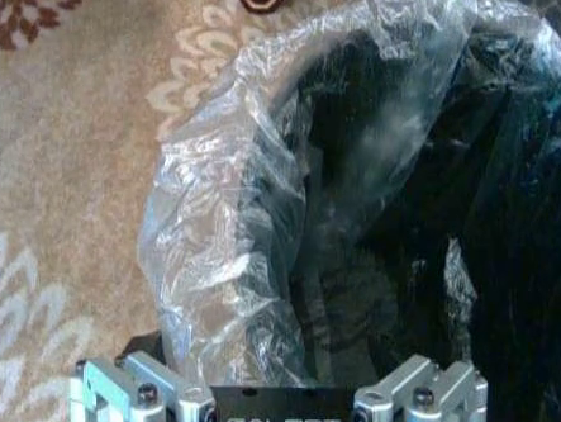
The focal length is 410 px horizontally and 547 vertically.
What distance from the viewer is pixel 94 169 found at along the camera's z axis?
0.504 m

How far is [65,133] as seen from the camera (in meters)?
0.524

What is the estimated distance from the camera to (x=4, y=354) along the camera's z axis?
40.1 centimetres

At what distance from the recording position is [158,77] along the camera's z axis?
57.6 cm

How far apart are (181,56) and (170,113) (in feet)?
0.279

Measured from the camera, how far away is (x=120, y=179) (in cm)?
50.1

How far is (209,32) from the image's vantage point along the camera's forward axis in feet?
2.035

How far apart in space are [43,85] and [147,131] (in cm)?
17.1

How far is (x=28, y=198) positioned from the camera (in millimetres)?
479

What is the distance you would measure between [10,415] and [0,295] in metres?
0.103

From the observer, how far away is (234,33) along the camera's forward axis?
24.45 inches

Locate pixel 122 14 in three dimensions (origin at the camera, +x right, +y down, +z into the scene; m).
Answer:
(-0.251, -0.233, 0.628)

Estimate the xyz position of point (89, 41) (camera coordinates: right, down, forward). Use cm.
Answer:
(-29.2, -19.4, 60.0)

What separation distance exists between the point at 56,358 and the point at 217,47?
0.383 m

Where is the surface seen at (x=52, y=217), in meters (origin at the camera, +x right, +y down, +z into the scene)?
(-0.274, 0.006, 0.471)

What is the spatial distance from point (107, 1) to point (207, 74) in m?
0.211

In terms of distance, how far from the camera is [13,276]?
1.431ft

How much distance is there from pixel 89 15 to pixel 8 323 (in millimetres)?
384
